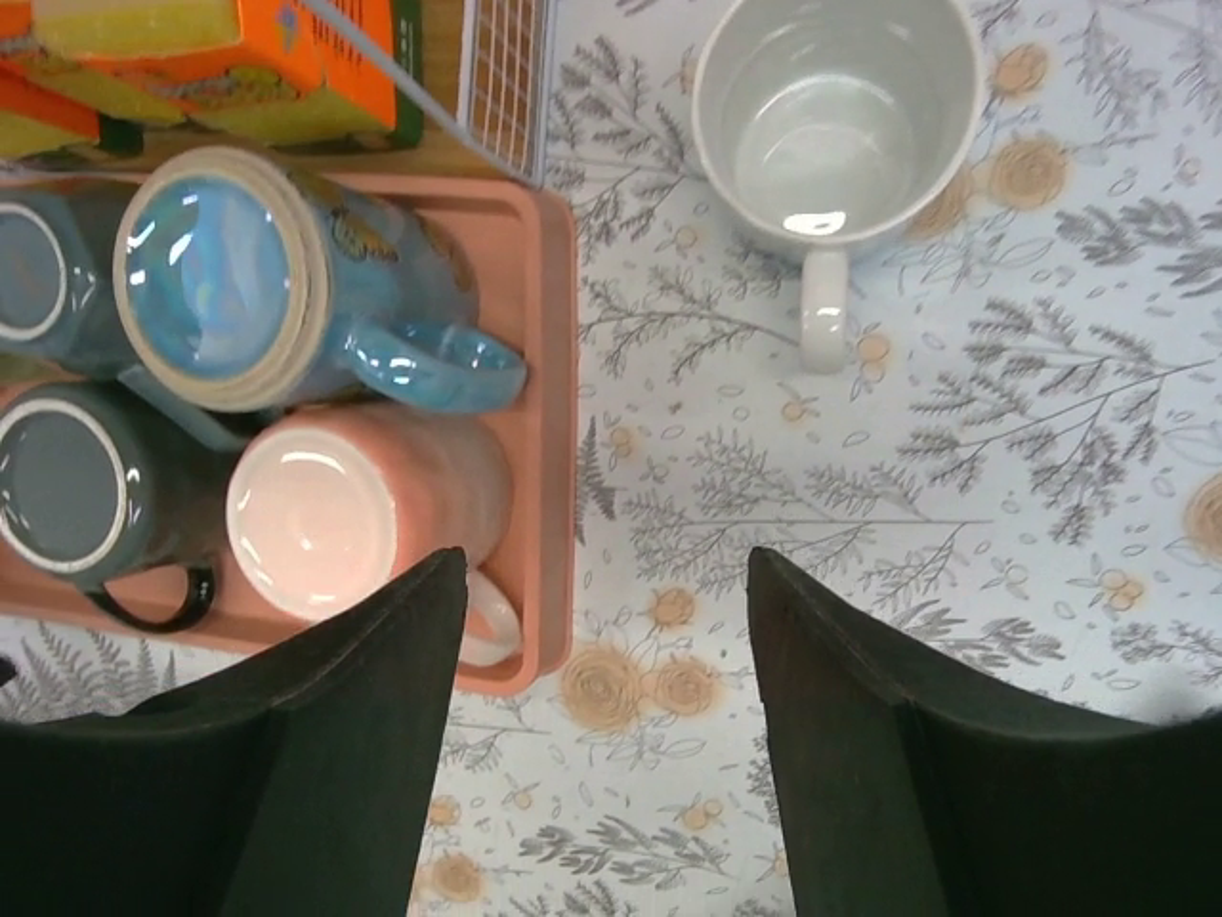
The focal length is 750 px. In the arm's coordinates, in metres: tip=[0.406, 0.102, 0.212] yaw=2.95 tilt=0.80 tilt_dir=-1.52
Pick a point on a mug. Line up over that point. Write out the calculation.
Mug: at (833, 106)
Spot straight below the gripper: (715, 466)
Error right in the image: about 0.048 m
Error up in the image: about 0.151 m
Image right, in the arm's axes = (cos(yaw), sin(yaw)) = (cos(2.95), sin(2.95)) = (-0.982, 0.190)
Image up, in the arm's axes = (-sin(yaw), cos(yaw)) = (-0.190, -0.982)
Move = error right * image right + error up * image up = 0.048 * (-0.982, 0.190) + 0.151 * (-0.190, -0.982) = (-0.076, -0.139) m
Goal = tip + move = (0.406, 0.102) + (-0.076, -0.139) = (0.330, -0.037) m
Distance to move = sqrt((-0.076)^2 + (-0.139)^2) = 0.158 m
Already lined up (within 0.02 m)? 0.158 >= 0.02, so no
